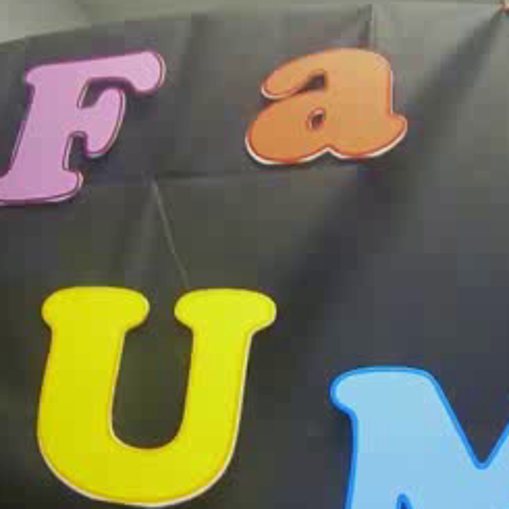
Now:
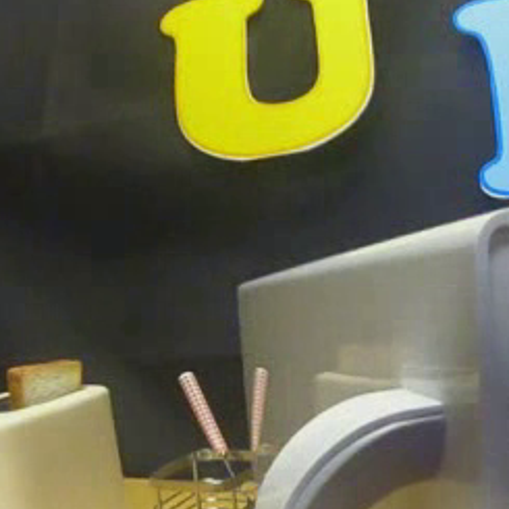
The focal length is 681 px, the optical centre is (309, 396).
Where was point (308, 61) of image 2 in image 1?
[175, 406]
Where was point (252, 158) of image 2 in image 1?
[101, 499]
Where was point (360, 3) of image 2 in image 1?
[242, 347]
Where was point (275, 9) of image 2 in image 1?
[156, 329]
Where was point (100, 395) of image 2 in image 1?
out of view
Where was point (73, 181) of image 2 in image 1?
out of view
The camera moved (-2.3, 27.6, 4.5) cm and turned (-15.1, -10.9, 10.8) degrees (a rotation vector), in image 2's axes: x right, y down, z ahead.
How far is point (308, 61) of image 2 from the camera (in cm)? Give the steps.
In image 1: (175, 406)
Lens distortion: too large to triangulate
Depth by eye ≈ 73.2 cm
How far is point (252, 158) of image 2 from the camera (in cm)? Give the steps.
In image 1: (101, 499)
Lens distortion: too large to triangulate
Depth by eye ≈ 76.7 cm
